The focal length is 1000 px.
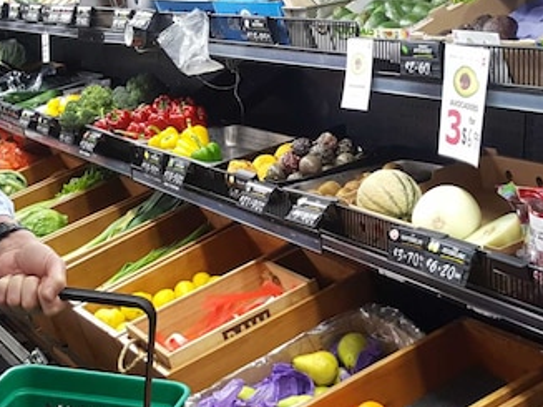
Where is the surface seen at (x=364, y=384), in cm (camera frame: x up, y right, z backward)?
(-40, 21, -225)

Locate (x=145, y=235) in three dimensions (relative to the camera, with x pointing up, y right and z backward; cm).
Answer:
(-10, -43, -339)

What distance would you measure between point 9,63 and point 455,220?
3.77m

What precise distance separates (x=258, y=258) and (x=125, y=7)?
3.23ft

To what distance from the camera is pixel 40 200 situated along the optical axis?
4222 mm

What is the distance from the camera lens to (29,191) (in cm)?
416

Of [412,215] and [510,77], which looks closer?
[510,77]

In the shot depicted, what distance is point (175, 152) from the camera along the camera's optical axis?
3.10m

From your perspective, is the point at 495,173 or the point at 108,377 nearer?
the point at 108,377

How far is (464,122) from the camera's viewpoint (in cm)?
177

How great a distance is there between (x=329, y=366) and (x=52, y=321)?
110 cm

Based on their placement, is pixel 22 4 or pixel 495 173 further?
pixel 22 4

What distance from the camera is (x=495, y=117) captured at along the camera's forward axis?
8.42 ft

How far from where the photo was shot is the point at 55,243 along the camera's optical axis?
11.7ft

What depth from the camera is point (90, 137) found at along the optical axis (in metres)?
3.44

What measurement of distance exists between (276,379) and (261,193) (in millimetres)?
454

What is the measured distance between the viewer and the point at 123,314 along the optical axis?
9.93ft

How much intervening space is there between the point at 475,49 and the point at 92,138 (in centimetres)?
196

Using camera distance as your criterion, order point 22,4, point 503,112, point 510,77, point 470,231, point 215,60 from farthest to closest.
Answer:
1. point 22,4
2. point 215,60
3. point 503,112
4. point 470,231
5. point 510,77

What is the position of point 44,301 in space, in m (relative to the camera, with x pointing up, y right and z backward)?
(-0.17, -0.40, -1.78)

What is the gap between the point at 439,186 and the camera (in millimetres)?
2285

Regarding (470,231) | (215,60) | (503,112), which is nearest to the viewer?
(470,231)

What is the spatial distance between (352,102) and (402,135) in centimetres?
92
